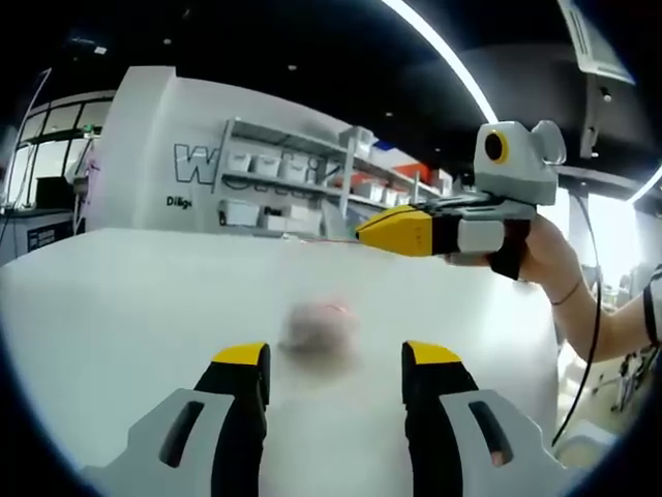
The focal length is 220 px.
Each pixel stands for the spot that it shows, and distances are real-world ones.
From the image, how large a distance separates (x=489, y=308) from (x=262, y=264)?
0.560m

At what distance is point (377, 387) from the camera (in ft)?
0.523

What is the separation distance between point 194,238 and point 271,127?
201.9cm

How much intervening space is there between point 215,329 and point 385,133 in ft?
14.219

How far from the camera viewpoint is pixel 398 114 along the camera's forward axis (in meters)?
3.232

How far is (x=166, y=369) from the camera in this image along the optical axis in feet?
0.398

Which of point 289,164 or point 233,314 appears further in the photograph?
point 289,164

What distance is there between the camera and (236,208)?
7.751ft

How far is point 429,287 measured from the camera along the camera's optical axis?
1.734 ft

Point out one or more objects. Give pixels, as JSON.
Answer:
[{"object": "white table", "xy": [124, 290]}, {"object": "clear resealable bag", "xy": [310, 311]}]

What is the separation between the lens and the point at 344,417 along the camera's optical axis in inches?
4.82

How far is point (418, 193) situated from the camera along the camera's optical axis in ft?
13.259

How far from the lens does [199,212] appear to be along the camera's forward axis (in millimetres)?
2226

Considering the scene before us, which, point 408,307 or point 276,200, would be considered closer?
point 408,307

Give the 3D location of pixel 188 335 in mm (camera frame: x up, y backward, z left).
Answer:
(-90, -180, 154)

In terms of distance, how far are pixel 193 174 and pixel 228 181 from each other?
0.462m

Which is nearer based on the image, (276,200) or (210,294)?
(210,294)

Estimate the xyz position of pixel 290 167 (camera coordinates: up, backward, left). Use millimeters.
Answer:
(1021, -2562, 570)
